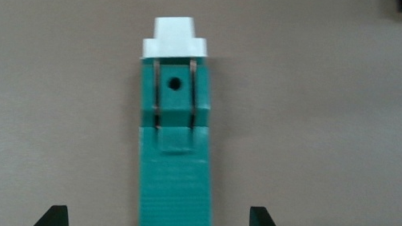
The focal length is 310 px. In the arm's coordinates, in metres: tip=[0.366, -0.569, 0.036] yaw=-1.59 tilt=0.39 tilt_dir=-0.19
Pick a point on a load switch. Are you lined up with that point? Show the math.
Load switch: pixel (173, 153)
Going straight down, the gripper lands at: (158, 222)
Gap right in the image ~ 0.008 m
Gap up in the image ~ 0.040 m
Image right, in the arm's axes = (cos(yaw), sin(yaw)) = (cos(-1.59), sin(-1.59)) = (-0.019, -1.000)
Image up, in the arm's axes = (-sin(yaw), cos(yaw)) = (1.000, -0.019)
Move = gap right * image right + gap up * image up = 0.008 * (-0.019, -1.000) + 0.040 * (1.000, -0.019) = (0.040, -0.009) m
New position = tip + move = (0.366, -0.569) + (0.040, -0.009) = (0.406, -0.578) m
Length of the move = sqrt(0.040**2 + (-0.009)**2) = 0.041 m
Lined up (within 0.02 m)? 0.041 >= 0.02, so no
